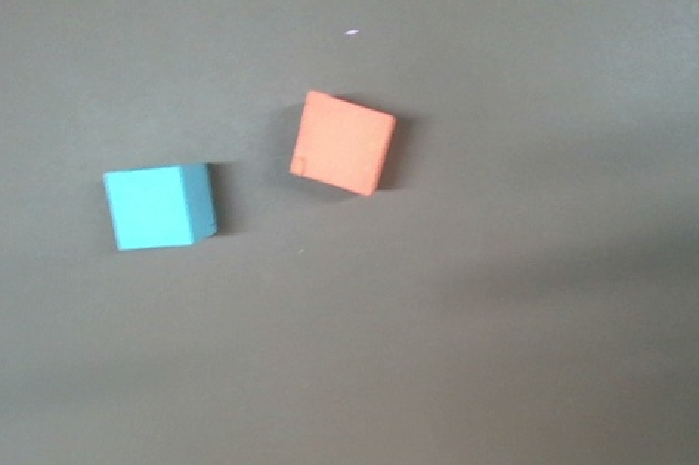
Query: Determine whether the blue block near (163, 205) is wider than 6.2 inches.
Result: nope
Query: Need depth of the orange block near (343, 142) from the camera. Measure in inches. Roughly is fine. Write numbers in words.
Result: sixteen inches
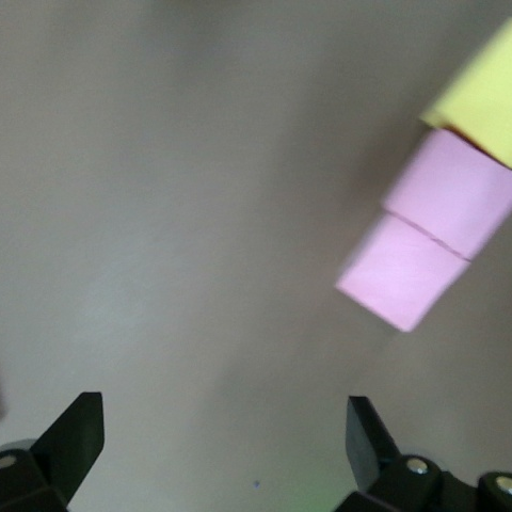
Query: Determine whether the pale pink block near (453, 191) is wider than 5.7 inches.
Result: nope
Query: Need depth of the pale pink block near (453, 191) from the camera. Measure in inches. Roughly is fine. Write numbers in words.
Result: ten inches
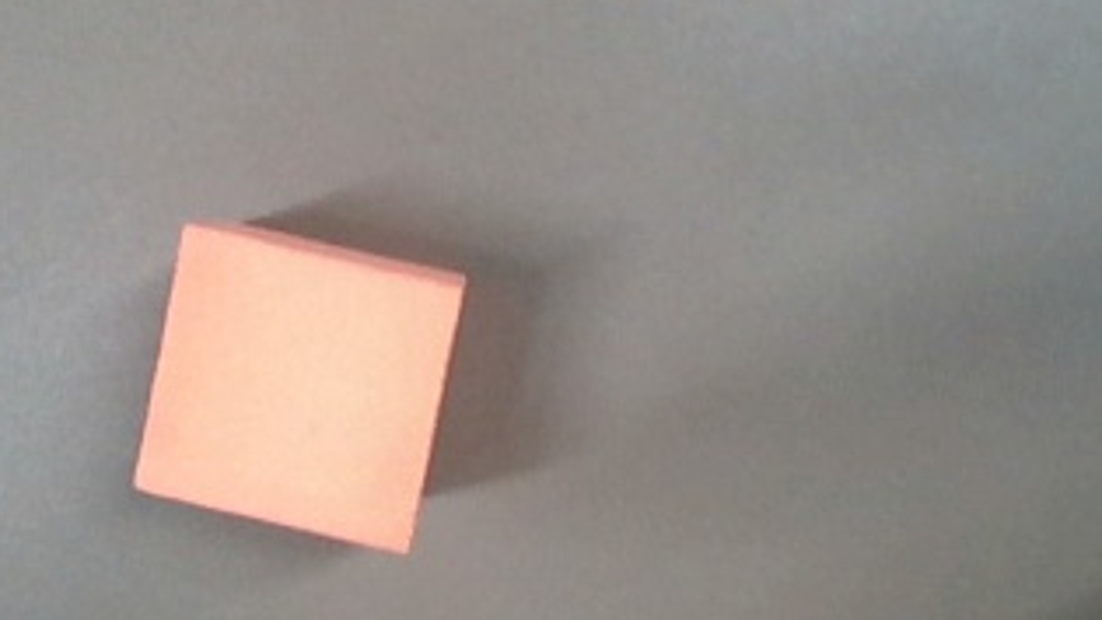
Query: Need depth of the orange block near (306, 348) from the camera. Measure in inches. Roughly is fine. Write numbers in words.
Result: twelve inches
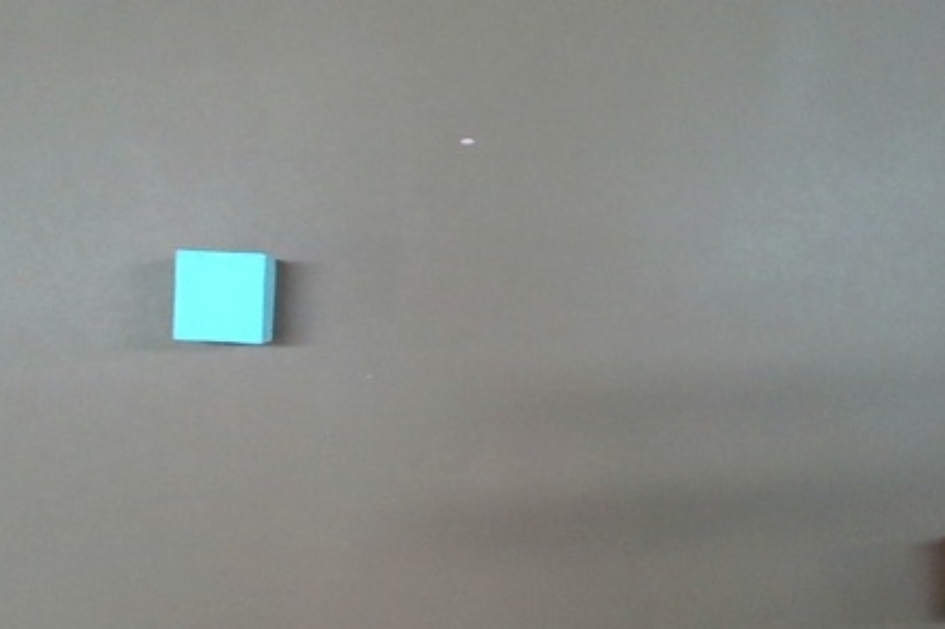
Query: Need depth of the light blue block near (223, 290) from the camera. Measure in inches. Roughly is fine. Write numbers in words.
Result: twenty-two inches
